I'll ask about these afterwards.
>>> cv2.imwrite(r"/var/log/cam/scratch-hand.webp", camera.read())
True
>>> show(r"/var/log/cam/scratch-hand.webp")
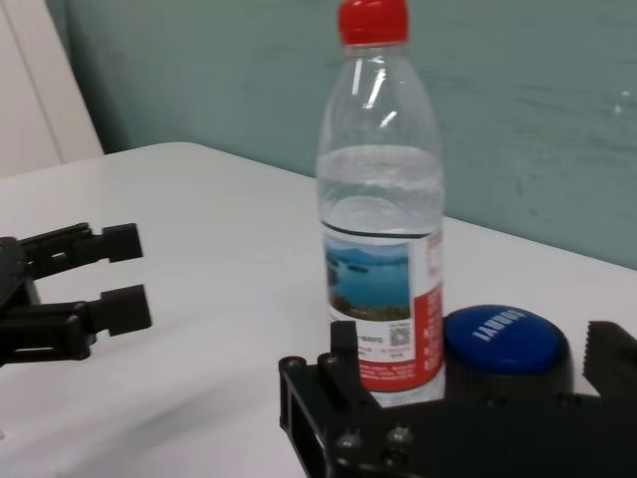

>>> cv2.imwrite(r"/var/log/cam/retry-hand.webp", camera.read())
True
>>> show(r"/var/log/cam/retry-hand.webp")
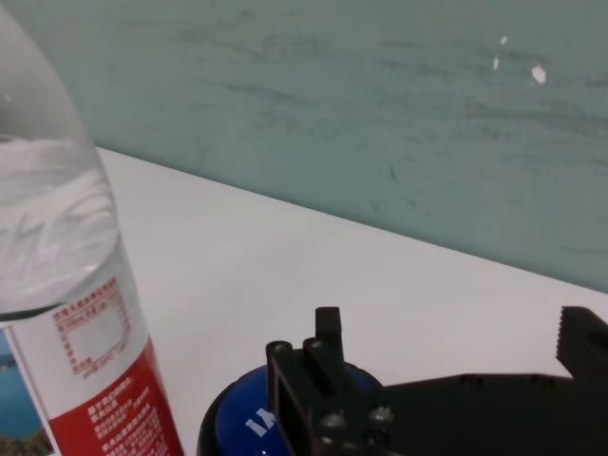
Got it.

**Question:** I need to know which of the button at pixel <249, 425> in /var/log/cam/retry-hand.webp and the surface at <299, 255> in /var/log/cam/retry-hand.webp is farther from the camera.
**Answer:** The surface at <299, 255> in /var/log/cam/retry-hand.webp is more distant.

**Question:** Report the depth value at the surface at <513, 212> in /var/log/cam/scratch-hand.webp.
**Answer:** That's 23.3 inches.

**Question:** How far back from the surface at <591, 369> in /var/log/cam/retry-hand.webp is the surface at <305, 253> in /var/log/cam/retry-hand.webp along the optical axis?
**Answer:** About 11.3 inches further away.

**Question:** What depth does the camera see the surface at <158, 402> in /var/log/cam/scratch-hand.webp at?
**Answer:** Close to 15.6 inches.

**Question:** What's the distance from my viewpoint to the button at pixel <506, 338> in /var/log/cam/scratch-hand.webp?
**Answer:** It's roughly 12.5 inches from the lens.

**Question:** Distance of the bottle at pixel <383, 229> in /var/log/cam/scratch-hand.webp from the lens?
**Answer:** Roughly 10.9 inches from the viewpoint.

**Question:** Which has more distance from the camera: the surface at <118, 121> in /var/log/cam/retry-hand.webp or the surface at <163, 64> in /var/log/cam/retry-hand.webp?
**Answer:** The surface at <118, 121> in /var/log/cam/retry-hand.webp is deeper.

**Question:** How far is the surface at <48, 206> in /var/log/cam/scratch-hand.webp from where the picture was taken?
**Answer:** About 31.6 inches.

